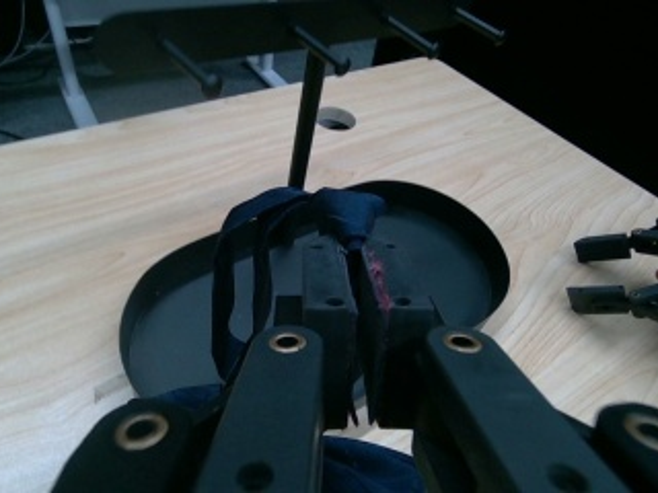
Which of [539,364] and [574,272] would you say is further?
[574,272]

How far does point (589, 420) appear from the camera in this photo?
0.31 metres

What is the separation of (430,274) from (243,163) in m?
0.21

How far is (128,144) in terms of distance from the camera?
0.42m

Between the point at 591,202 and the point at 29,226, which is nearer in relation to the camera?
the point at 29,226

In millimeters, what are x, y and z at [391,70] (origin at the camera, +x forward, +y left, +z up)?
(624, -86, 244)

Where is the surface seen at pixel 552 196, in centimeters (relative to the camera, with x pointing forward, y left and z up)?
(48.2, -23.4, 5.3)

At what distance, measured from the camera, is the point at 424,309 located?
0.08 m

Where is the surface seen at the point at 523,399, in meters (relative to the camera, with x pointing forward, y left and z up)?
(0.060, -0.025, -0.020)

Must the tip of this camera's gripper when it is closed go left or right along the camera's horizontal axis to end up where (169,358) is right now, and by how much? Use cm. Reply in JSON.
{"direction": "left", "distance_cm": 10.7}

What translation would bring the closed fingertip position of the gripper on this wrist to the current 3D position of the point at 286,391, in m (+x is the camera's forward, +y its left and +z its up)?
(-0.054, 0.009, -0.012)

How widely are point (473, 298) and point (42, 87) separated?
5.877 feet

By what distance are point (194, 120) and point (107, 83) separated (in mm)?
1448

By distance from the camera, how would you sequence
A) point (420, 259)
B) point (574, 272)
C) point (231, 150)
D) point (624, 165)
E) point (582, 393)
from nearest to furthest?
point (582, 393), point (420, 259), point (574, 272), point (231, 150), point (624, 165)

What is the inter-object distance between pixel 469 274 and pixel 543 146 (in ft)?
0.86

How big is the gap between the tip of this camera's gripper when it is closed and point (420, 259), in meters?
0.28

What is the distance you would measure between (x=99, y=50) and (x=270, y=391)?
0.16 metres

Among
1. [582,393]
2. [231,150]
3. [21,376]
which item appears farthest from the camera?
[231,150]

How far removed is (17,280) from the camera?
302mm

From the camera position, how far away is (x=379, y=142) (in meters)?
0.50

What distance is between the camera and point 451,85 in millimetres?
621

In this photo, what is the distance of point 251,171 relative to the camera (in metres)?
0.43

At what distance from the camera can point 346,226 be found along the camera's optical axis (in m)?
0.12

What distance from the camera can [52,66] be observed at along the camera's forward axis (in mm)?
1667

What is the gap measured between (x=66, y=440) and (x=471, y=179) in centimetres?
42.1

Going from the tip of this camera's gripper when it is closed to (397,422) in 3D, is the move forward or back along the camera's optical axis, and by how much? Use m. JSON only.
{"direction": "back", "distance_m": 0.030}

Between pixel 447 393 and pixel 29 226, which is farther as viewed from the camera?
pixel 29 226
